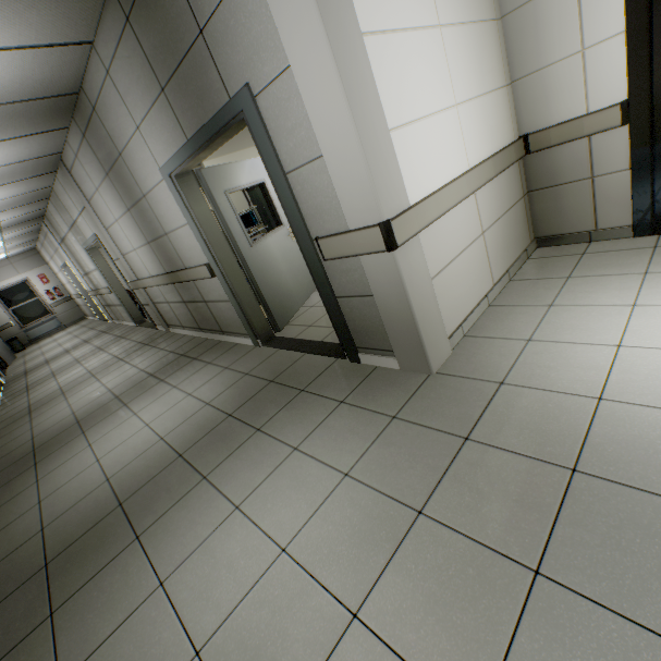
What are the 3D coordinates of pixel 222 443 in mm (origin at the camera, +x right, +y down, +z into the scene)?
(-857, 903, 2786)

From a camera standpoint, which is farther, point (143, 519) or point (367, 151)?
point (143, 519)

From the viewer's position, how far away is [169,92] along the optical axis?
284cm

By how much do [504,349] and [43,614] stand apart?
10.7 feet

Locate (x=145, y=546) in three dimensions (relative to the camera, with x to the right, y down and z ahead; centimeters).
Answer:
(-113, 131, 213)

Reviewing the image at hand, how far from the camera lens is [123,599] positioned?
1854 mm

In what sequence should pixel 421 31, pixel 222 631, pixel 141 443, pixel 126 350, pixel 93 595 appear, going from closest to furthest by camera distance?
pixel 222 631, pixel 93 595, pixel 421 31, pixel 141 443, pixel 126 350

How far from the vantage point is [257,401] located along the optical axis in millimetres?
3173

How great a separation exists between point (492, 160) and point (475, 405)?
6.96 ft

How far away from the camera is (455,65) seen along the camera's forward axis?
2569 mm

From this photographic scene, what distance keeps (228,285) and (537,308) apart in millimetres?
3110

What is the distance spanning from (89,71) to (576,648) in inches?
212

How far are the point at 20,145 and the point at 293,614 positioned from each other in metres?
6.13

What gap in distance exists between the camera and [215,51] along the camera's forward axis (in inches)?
90.0

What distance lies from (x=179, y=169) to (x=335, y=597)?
362cm

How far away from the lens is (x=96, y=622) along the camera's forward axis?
1.80 metres

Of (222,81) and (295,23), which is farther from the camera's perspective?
(222,81)

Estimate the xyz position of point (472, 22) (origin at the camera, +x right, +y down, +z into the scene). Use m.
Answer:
(1.10, -2.39, 2.69)

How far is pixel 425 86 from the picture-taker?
2.33m

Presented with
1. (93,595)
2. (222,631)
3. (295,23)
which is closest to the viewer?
(222,631)

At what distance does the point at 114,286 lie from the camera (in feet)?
27.6

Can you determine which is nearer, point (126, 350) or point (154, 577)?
point (154, 577)

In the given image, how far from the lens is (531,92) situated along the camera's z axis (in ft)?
10.3
